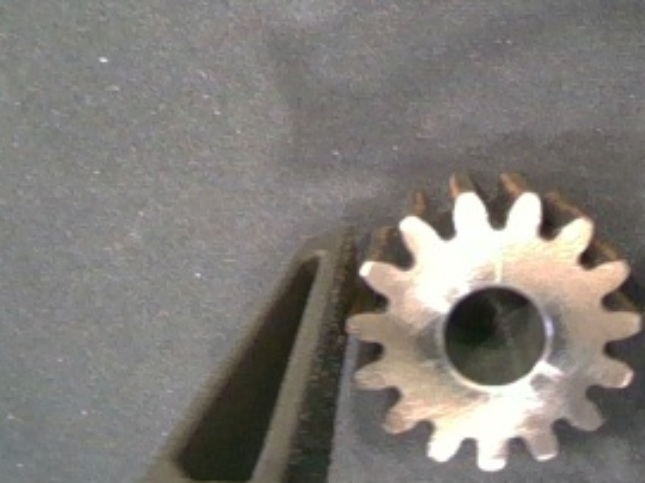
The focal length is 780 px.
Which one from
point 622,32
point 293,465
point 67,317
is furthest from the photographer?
point 67,317

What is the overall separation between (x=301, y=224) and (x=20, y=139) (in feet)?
0.152

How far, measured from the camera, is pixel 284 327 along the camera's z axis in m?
0.106

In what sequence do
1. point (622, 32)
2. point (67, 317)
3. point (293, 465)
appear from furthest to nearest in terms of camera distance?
point (67, 317) > point (622, 32) > point (293, 465)

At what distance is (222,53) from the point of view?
0.127 m

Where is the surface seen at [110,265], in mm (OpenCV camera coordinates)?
(-34, 4, 137)

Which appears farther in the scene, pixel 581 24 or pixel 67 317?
pixel 67 317

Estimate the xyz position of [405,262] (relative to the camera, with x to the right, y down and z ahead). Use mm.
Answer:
(12, 3, 112)

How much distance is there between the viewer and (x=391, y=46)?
4.87 inches

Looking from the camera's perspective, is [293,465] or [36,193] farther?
[36,193]

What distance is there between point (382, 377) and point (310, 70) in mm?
50

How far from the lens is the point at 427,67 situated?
124mm

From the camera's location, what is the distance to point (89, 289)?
0.139 meters

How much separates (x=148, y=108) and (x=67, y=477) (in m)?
0.068

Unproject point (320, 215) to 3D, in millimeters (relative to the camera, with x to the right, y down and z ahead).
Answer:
(0, -4, 131)

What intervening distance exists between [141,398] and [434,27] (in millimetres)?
81

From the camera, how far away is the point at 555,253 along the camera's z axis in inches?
4.05

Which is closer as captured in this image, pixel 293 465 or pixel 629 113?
pixel 293 465

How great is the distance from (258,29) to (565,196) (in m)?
0.056

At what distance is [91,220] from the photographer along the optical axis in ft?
0.446

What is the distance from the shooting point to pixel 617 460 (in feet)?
0.441

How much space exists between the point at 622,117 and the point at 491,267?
0.126ft

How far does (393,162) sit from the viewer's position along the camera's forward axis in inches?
5.02
